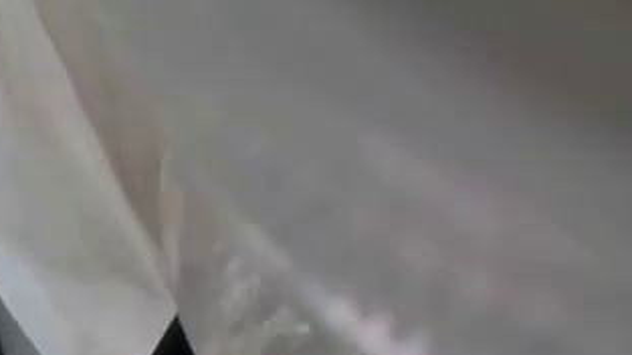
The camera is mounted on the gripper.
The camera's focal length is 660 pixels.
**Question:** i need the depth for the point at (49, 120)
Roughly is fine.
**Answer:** 15in

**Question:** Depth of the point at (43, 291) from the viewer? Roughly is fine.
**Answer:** 14in

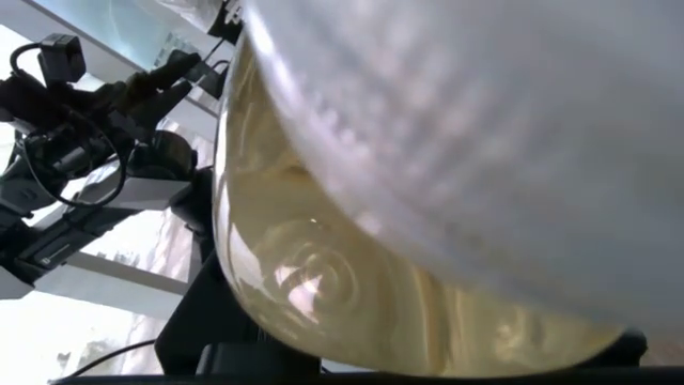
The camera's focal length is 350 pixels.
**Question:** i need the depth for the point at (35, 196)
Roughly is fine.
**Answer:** 16in

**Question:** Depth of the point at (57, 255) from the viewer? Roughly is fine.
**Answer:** 18in

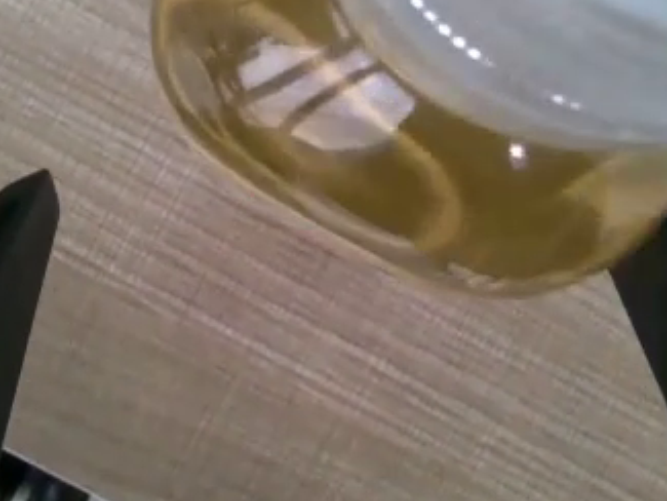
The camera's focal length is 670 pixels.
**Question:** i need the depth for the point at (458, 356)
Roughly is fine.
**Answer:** 8in

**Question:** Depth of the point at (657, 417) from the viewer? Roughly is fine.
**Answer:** 8in

